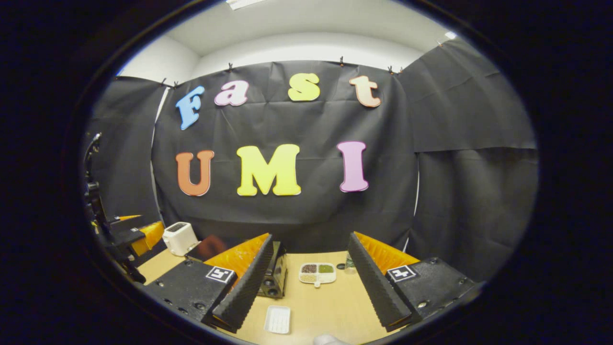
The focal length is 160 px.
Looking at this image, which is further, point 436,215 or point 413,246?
point 413,246

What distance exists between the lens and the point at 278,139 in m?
0.78

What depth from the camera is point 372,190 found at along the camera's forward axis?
78.9 cm

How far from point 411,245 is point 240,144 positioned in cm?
125.7

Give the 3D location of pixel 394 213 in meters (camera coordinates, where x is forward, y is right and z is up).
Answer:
(0.789, 0.522, -0.261)

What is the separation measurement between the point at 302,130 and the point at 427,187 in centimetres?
80.4

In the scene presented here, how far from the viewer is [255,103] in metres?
0.77

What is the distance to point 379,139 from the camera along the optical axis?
771 mm

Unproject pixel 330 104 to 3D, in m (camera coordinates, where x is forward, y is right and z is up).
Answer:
(0.783, 0.130, 0.456)

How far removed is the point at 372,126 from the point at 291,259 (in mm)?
917

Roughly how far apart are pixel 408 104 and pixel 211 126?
1281 mm

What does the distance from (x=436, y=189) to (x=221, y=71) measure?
1.66 meters

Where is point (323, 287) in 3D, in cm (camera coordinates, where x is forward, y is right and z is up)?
(45.3, 6.3, -50.3)

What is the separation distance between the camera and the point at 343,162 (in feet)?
2.56

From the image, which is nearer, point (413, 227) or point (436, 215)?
point (436, 215)

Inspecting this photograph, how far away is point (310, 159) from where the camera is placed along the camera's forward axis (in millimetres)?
786

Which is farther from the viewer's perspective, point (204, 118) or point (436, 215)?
point (204, 118)

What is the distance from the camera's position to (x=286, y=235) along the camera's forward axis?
2.570ft

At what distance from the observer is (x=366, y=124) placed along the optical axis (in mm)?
781

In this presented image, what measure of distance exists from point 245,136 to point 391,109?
2.927 feet

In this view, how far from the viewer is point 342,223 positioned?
788mm
